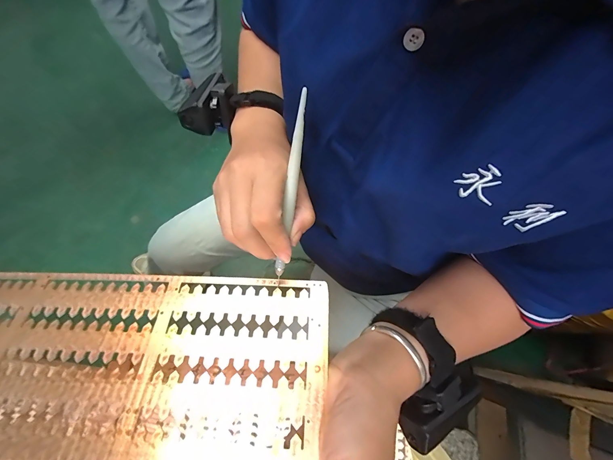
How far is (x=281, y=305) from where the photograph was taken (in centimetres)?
23.1

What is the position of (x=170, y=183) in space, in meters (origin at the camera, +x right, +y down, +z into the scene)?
(-0.500, -0.169, 1.048)

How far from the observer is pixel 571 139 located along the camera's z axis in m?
0.145

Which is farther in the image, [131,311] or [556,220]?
[131,311]

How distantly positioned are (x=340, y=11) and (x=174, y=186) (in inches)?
39.33

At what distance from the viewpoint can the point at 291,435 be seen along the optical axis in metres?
0.183

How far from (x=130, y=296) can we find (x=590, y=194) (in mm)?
317

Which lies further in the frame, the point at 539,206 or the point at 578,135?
the point at 539,206

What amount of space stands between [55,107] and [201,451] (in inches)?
58.58

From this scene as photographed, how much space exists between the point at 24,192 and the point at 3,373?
1.229m

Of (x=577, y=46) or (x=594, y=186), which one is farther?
(x=594, y=186)

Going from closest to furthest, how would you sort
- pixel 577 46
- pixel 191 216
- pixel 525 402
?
pixel 577 46, pixel 525 402, pixel 191 216

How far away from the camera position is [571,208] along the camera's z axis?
16.2 cm

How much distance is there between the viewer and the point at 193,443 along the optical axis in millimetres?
178

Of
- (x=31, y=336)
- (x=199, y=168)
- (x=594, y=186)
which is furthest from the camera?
(x=199, y=168)

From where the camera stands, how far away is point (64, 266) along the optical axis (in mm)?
1034

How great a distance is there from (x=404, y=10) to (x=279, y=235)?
0.156 m

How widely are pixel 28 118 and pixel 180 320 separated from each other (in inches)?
55.60

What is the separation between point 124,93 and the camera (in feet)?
3.845

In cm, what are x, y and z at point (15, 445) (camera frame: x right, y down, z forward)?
(-18.7, 13.8, 18.3)

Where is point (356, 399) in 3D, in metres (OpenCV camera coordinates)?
(0.031, 0.104, 0.176)

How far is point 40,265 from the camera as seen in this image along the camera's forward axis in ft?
3.279

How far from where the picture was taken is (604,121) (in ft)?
0.445
